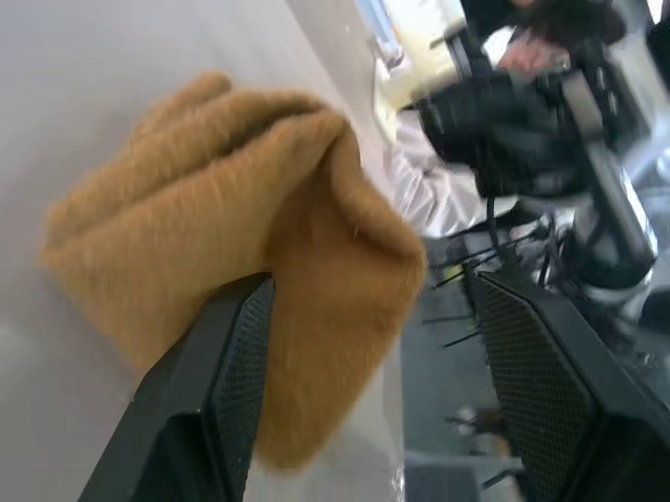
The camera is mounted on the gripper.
[request] Pixel (138, 205) and pixel (631, 139): which of them is farther from the lens?
[reply] Pixel (631, 139).
[request] I need to know which is nearer the camera, pixel (386, 319) or pixel (98, 380).
[reply] Pixel (98, 380).
[request] Give me the direct distance from the sock at (242, 251) to pixel (631, 139). Spell it out.
[reply] Five inches.
[request] Is the sock at (242, 251) or is pixel (221, 49) the farther one from the camera?
[reply] Pixel (221, 49).
[request] From the camera, how far is pixel (276, 450)? Spell it out.
[reply] Four inches.
[request] What's the camera depth reading for pixel (509, 130)? Spell it out.
[reply] Six inches.
[request] What is the Euclidean distance between pixel (221, 49) and pixel (98, 380)? Spell it out.
[reply] Six inches.
